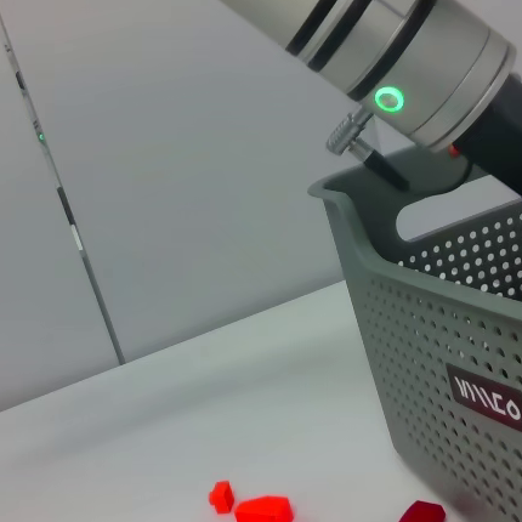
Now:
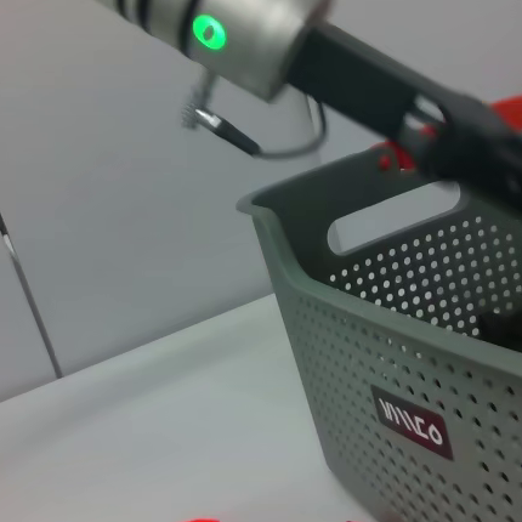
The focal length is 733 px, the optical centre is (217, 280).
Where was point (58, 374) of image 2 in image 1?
[121, 360]
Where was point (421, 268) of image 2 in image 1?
[490, 256]
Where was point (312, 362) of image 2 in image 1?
[383, 344]
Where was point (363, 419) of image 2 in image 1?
[436, 398]
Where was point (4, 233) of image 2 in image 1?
[71, 223]
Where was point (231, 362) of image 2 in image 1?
[292, 350]
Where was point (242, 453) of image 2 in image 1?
[307, 436]
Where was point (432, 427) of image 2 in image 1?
[511, 403]
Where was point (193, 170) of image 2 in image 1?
[255, 162]
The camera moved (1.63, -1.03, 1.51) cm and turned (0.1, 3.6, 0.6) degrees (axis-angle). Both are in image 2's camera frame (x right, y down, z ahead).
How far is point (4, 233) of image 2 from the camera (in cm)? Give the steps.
Same point in image 1: (71, 223)
Lens distortion: small
Corrected for the turn = (71, 223) rotated by (-0.1, -3.6, -0.6) degrees = (22, 225)
Disparity in x = 22 - 4 = 18 px
Pixels from centre = 22 - 217 = -195 px
Depth = (focal length * move right - pixels from centre * move ahead) / disparity = (733 * 1.63 - (-195) * 1.51) / 18 = (1194.79 - (-294.45)) / 18 = 1489.24 / 18 = 82.7 cm
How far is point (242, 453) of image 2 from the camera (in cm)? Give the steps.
Same point in image 1: (307, 436)
Lens distortion: small
Corrected for the turn = (307, 436) rotated by (-0.1, -3.6, -0.6) degrees = (262, 436)
Disparity in x = 262 - 242 = 20 px
Pixels from centre = 262 - 217 = 45 px
Depth = (focal length * move right - pixels from centre * move ahead) / disparity = (733 * 1.63 - 45 * 1.51) / 20 = (1194.79 - 67.95) / 20 = 1126.84 / 20 = 56.3 cm
